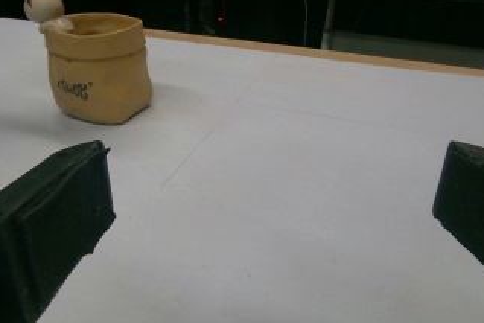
The small tan pot is roughly 79 millimetres across.
Measured in 3D, the distance from the little toy bear at [41, 5] to the small tan pot at [101, 81] is 67 millimetres.
